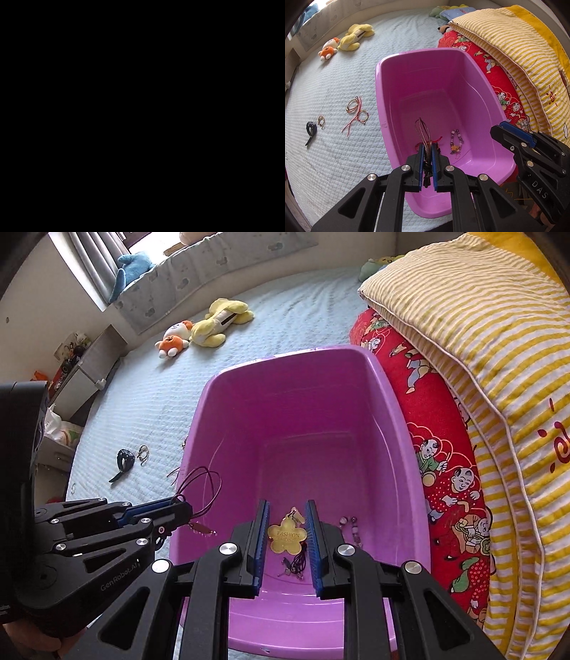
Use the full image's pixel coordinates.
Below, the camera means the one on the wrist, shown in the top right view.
Seen from the camera, the purple plastic tub at column 427, row 74 lies at a depth of 12.7 inches.
For point column 370, row 45 versus point column 488, row 39, closer to the camera is point column 488, row 39.
Seen from the camera, point column 345, row 73 lies at a depth of 15.6 inches.
The distance between the lens and point column 460, row 53 is 10.2 inches.
When point column 352, row 62 and point column 431, row 203 are compared by distance to the camera, the closer is point column 431, row 203.
